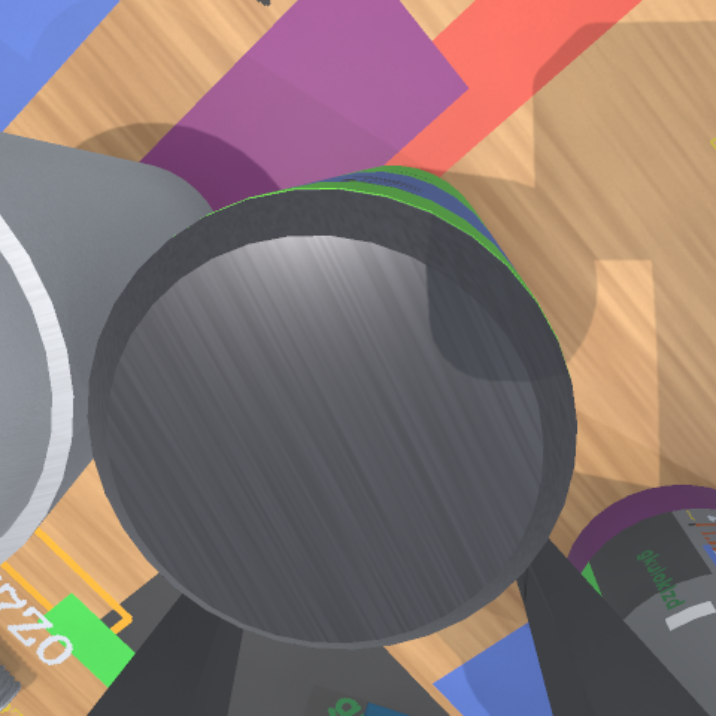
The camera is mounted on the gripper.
how far ahead along the gripper direction is the spot at <692, 242> 1.6 in.
how far ahead along the gripper direction is the spot at <521, 166> 1.8 in.
how far ahead along the gripper direction is the spot at <424, 142> 1.9 in.
How far do I need to slide sideways to line up with the can? 0.3 in to the left.
Sideways move to line up with the spot at <521, 166>, please. 1.5 in to the right.
